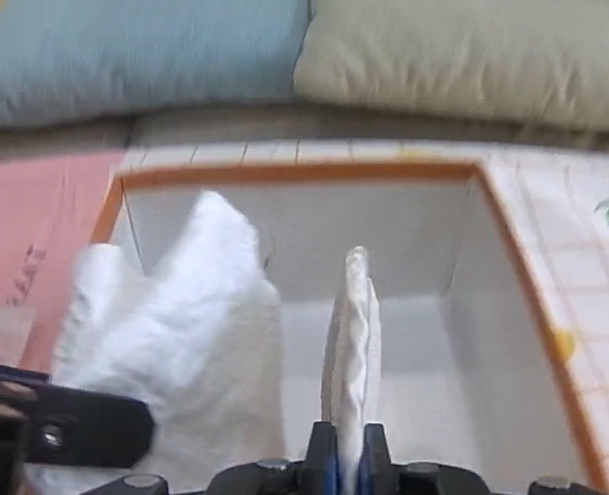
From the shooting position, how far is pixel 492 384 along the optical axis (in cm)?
32.7

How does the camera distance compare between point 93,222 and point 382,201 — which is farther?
point 93,222

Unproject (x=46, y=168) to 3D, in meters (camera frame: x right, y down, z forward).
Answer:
(-0.257, -0.082, 0.562)

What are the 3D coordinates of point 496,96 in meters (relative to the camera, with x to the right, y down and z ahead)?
(0.185, -0.150, 0.560)

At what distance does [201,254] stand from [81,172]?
1.385 ft

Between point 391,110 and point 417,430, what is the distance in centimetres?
36.9

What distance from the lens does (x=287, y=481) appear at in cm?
9.9

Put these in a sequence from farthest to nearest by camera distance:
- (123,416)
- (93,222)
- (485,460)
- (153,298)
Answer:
1. (93,222)
2. (485,460)
3. (153,298)
4. (123,416)

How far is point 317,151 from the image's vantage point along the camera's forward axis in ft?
1.88

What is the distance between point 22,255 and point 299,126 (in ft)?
1.01

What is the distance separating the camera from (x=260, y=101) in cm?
62.6

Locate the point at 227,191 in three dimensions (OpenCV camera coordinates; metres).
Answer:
(-0.045, -0.033, 0.354)

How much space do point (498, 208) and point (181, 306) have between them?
0.672ft

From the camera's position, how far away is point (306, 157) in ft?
1.84

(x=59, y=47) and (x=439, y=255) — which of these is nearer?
(x=439, y=255)

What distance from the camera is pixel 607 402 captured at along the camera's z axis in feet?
1.14

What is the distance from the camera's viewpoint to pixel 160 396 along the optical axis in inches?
6.09

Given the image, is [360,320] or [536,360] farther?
[536,360]

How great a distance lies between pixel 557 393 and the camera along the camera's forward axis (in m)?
0.24

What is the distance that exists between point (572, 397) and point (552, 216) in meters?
0.29

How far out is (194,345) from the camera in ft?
0.54

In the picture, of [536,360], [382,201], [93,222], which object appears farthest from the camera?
[93,222]

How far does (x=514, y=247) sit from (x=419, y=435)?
12.7 centimetres
